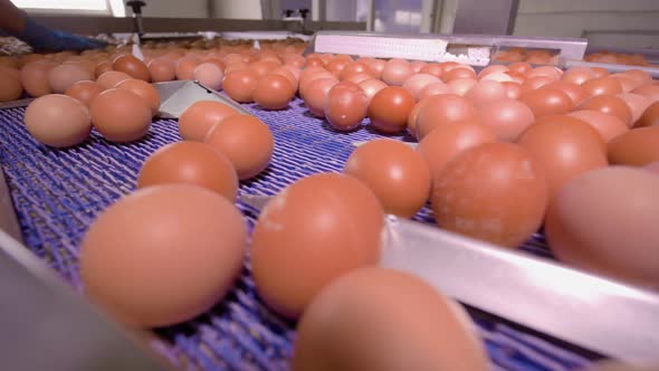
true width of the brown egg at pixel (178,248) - 4.9 cm
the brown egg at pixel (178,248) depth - 14.7 cm
